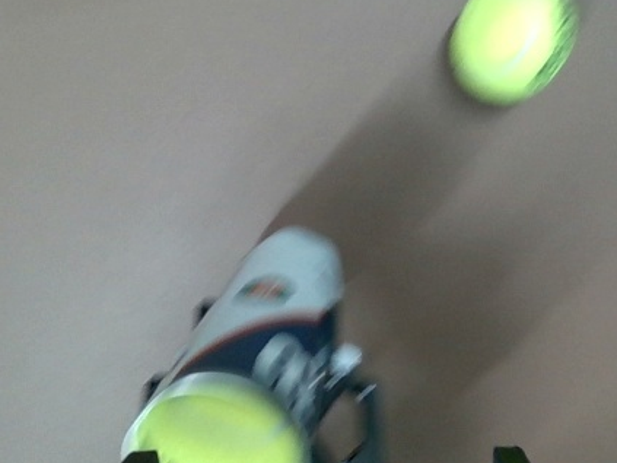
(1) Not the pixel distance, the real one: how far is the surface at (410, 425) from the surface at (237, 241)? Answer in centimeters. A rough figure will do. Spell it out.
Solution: Twenty-one centimetres
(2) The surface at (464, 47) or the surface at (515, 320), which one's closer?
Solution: The surface at (464, 47)
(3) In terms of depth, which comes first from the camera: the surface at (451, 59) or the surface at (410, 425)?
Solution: The surface at (451, 59)
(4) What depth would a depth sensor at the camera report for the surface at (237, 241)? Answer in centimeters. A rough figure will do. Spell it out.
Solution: Forty-three centimetres
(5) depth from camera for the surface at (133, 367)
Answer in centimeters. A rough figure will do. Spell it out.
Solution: Forty-eight centimetres
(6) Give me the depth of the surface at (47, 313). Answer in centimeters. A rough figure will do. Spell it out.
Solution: Forty-seven centimetres
